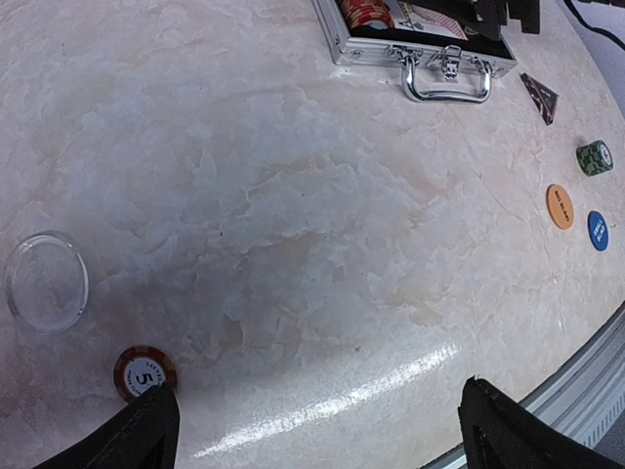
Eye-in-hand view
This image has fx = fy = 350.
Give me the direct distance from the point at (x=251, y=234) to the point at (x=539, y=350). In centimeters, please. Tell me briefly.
As the crow flies, the point at (x=251, y=234) to the point at (x=539, y=350) is 26.9 centimetres.

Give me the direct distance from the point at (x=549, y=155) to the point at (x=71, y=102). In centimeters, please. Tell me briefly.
As the crow flies, the point at (x=549, y=155) to the point at (x=71, y=102) is 45.6 centimetres.

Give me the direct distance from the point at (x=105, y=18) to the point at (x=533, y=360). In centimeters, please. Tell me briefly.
As the crow flies, the point at (x=105, y=18) to the point at (x=533, y=360) is 48.0 centimetres.

